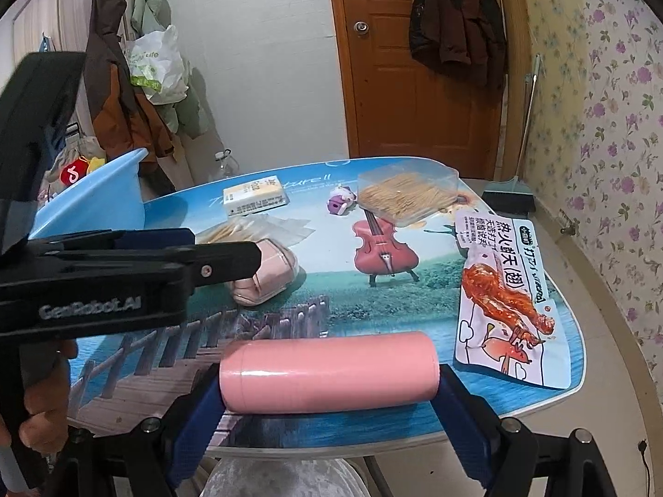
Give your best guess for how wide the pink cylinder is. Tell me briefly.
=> Something like 3.0 centimeters.
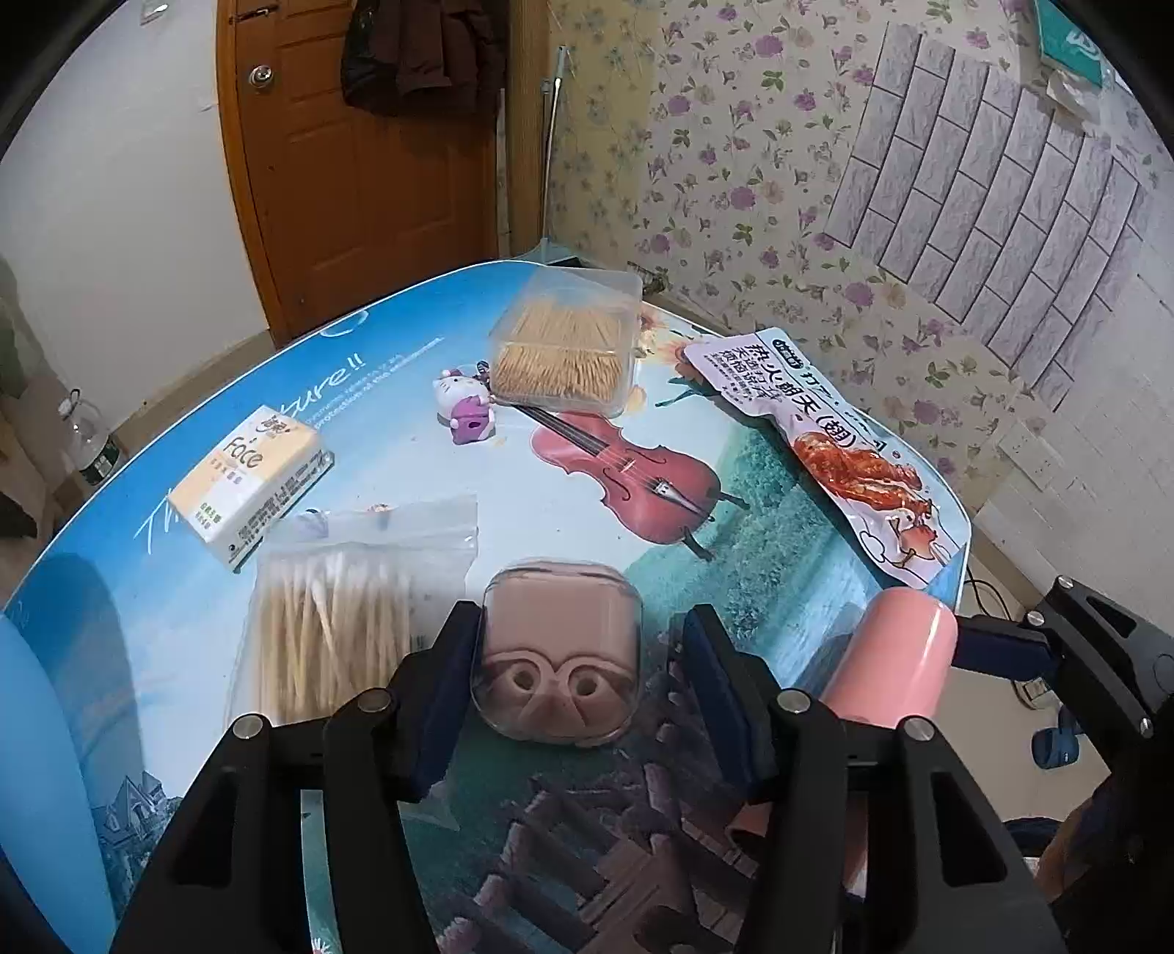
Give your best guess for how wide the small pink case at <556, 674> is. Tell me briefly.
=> Something like 3.7 centimeters.
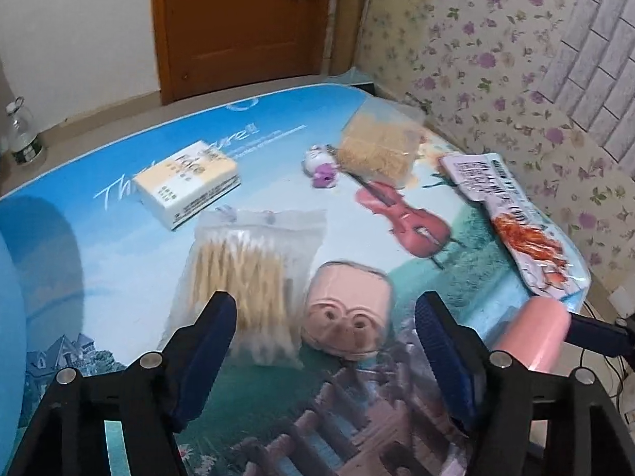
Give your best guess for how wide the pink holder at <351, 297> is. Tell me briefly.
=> Something like 4.0 centimeters.
